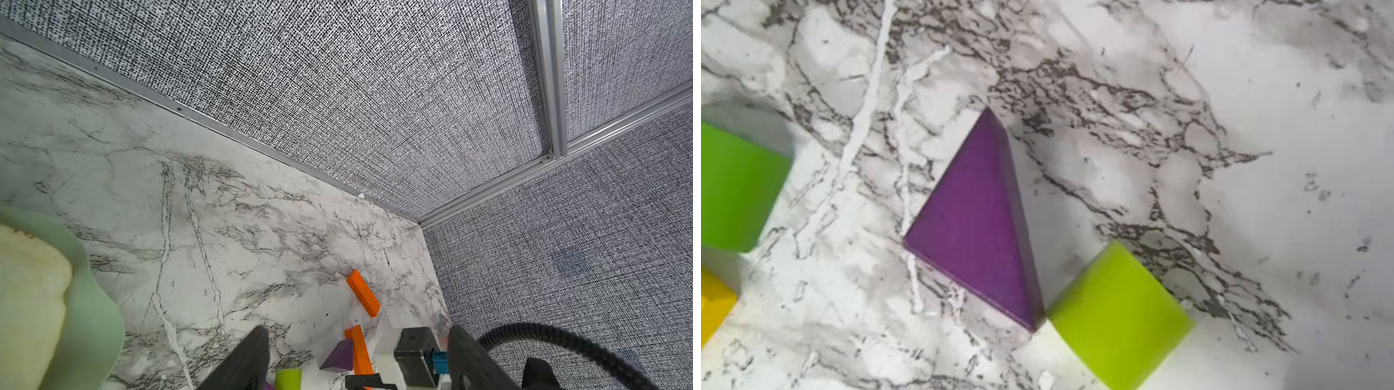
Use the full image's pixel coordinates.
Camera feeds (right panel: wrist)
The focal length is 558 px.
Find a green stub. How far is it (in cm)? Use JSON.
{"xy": [710, 193], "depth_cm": 15.9}
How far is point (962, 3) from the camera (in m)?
0.184
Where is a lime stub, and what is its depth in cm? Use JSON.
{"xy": [1119, 318], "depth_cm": 15.7}
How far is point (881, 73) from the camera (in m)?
0.180
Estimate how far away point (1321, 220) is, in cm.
17.9
